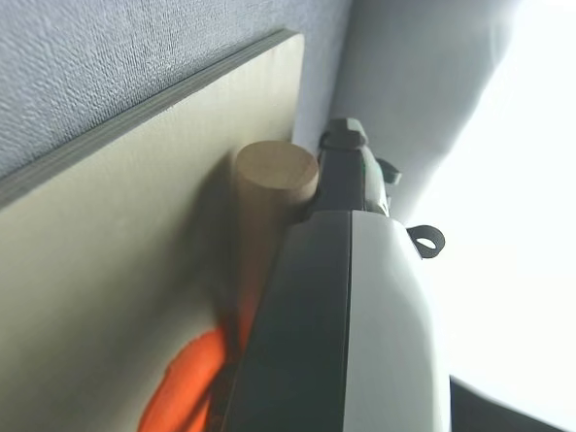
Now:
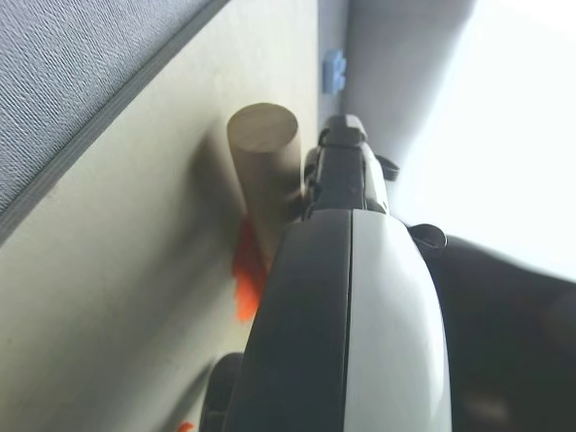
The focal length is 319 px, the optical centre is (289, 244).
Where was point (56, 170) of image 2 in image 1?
moved
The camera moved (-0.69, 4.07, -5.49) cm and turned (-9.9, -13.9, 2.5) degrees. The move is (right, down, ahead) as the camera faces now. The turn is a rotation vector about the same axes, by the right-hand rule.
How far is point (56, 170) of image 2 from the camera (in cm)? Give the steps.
Match in image 1: it moved, so can't triangulate
Depth ≈ 7.3 cm
